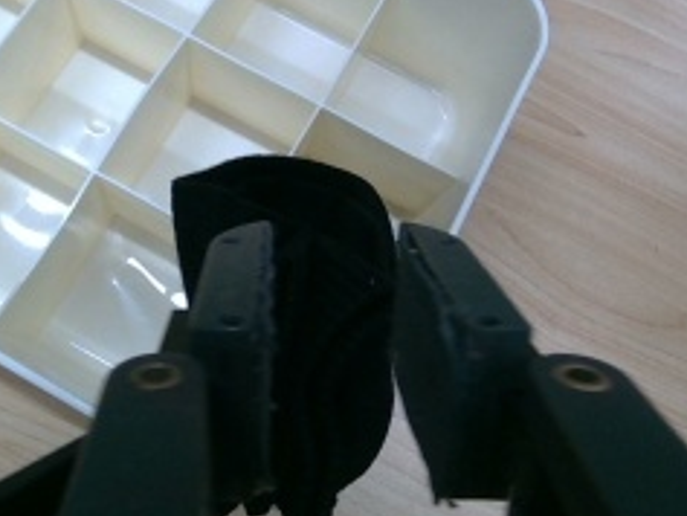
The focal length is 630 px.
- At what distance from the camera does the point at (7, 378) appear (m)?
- 0.236 m
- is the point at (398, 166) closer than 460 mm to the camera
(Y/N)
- Y
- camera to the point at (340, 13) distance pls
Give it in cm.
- 27.7 cm
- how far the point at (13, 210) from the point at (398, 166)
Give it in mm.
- 158 mm
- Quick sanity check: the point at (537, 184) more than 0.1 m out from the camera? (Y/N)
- Y
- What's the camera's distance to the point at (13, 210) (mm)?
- 248 mm
